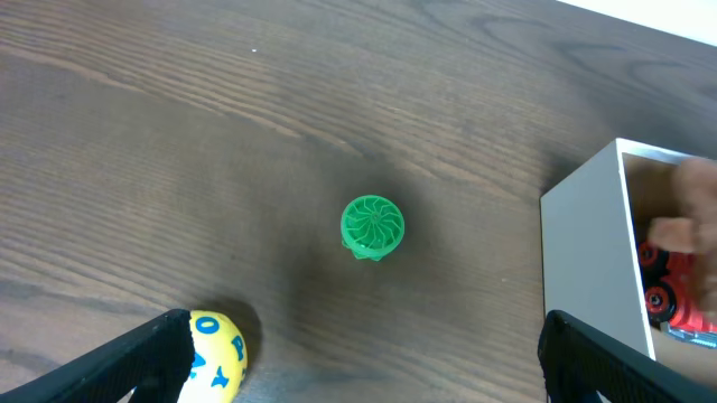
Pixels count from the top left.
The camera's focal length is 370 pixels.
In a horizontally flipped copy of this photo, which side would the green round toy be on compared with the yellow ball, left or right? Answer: left
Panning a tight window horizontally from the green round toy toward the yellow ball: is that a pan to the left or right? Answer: left
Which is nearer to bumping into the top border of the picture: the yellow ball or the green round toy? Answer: the green round toy
